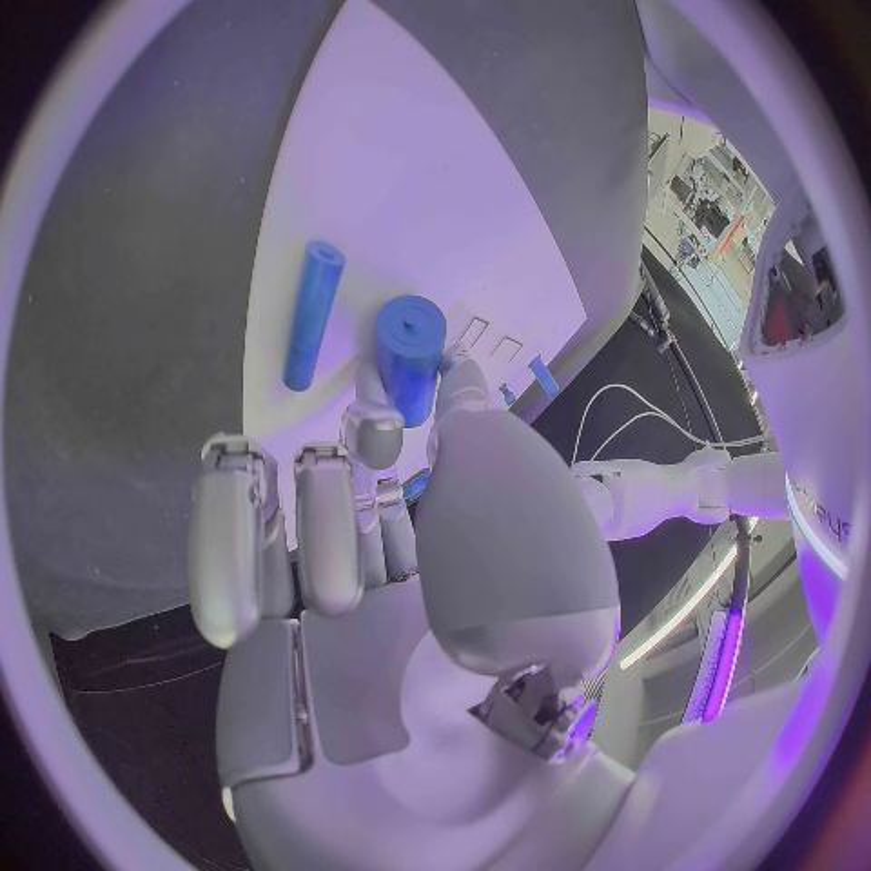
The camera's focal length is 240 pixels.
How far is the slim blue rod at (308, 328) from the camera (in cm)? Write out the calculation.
True size ≈ 5.0 cm
Endpoints: (295, 391), (328, 244)
Size in the image = √((328 - 295)² + (391 - 244)²) = 151 px
Distance from the camera = focal length · true size / size in the image = 240 · 5.0 / 151 = 7.9 cm
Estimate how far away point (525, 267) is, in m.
0.147
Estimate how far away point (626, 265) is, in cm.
25.5
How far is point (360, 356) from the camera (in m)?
0.127
